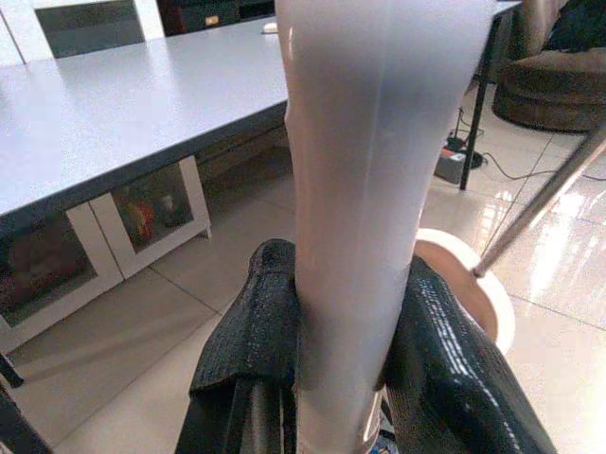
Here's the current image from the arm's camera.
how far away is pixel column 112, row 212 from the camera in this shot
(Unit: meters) Roughly 1.022 m.
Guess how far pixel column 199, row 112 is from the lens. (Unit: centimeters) It's about 47.1 cm away.
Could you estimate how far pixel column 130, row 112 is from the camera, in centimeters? Close to 48.6 cm.
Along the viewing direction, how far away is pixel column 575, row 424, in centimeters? 77.1 cm.
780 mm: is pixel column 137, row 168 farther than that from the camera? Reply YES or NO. NO
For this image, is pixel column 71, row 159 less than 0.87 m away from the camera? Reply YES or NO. YES
